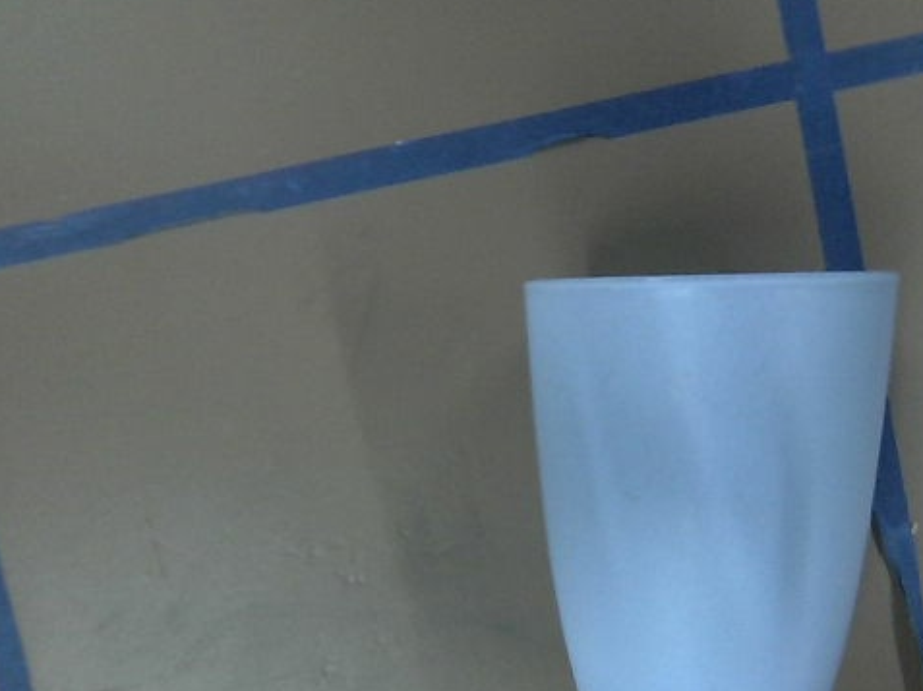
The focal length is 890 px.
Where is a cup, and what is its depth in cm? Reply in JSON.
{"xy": [709, 407], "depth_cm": 16.7}
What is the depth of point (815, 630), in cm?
18.4
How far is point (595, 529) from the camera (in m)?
0.18
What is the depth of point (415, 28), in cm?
22.2
